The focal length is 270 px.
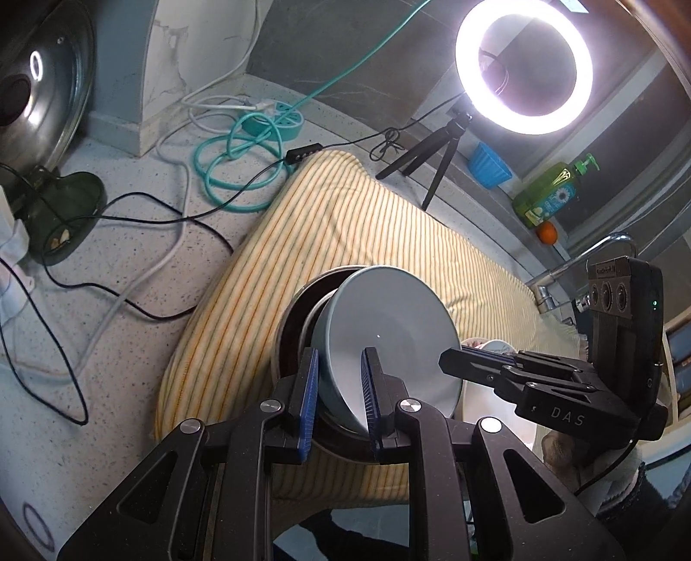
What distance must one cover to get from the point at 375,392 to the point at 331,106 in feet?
1.761

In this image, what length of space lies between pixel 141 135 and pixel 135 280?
21.3cm

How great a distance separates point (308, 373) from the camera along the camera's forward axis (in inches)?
3.92

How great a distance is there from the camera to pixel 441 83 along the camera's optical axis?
436 millimetres

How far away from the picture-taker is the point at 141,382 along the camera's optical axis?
171 mm

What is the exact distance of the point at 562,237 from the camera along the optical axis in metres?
0.672

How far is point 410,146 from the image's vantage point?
0.479m

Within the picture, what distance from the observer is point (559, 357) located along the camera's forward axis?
0.531 feet

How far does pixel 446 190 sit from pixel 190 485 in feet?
2.016

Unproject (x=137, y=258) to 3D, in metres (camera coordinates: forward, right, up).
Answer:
(0.213, -0.210, 0.029)

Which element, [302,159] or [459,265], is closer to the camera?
[302,159]

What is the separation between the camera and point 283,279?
9.77 inches

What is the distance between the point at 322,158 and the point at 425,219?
0.626 ft

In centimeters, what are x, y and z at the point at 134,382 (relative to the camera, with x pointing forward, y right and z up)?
(16.8, -18.0, -8.3)

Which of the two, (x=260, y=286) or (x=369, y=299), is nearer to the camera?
(x=369, y=299)

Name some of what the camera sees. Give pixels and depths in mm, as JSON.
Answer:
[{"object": "steel bowl", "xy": [302, 319], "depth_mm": 163}, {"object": "pale blue ceramic bowl", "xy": [388, 336], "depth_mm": 179}]

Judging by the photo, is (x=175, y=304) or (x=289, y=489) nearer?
(x=289, y=489)

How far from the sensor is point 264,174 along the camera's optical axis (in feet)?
1.119
